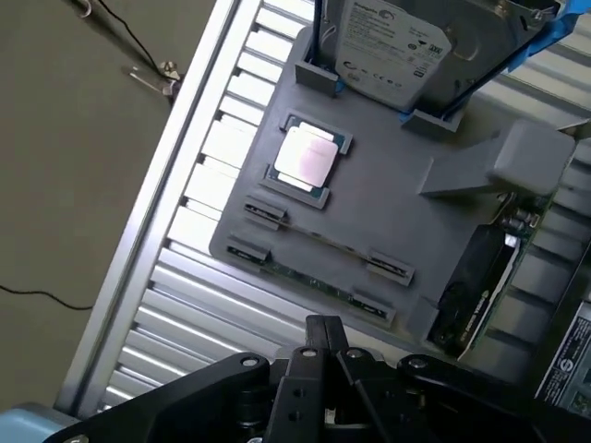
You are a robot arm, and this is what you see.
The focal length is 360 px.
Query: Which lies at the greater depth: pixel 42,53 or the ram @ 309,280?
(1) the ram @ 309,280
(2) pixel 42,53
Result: (2) pixel 42,53
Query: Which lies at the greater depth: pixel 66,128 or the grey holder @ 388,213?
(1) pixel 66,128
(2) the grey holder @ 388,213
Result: (1) pixel 66,128
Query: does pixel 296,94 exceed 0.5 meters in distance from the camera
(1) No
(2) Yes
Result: (1) No
